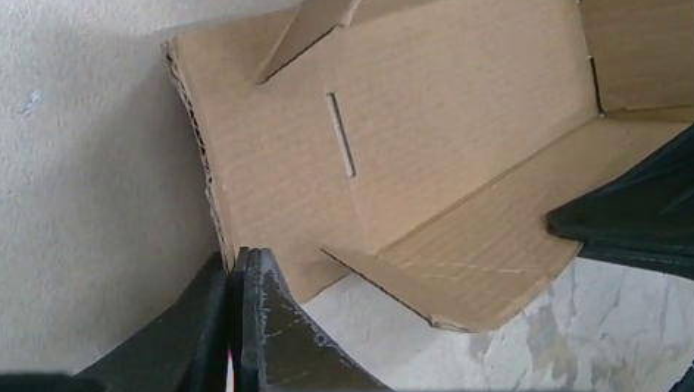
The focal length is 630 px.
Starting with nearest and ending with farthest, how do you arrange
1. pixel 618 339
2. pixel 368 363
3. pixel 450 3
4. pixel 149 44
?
pixel 149 44 < pixel 368 363 < pixel 450 3 < pixel 618 339

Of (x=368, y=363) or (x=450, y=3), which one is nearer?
(x=368, y=363)

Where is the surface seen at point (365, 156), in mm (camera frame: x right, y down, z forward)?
(6, -14, 222)

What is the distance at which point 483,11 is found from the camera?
0.265 meters

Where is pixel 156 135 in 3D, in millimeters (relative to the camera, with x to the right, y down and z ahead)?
(-53, -17, 171)

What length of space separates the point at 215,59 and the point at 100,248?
0.200 ft

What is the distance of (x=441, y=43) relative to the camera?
248 millimetres

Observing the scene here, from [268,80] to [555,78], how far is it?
167mm

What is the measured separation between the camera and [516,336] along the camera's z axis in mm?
284

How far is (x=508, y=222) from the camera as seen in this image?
0.796 ft

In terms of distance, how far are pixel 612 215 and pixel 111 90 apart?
171 mm

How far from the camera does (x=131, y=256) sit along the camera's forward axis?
0.543ft

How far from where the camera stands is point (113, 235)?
162 millimetres

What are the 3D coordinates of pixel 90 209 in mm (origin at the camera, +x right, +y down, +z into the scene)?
(-67, 3, 158)

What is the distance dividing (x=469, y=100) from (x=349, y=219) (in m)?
0.082

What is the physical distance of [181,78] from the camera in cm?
16.7

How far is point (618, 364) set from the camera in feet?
1.125

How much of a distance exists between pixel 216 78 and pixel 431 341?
0.132 metres

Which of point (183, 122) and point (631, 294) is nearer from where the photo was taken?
point (183, 122)

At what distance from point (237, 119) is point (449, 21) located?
0.111m

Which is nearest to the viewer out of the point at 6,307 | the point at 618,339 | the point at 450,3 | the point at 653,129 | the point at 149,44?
the point at 6,307

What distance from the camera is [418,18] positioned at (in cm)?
23.9

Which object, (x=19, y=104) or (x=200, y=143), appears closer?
(x=19, y=104)
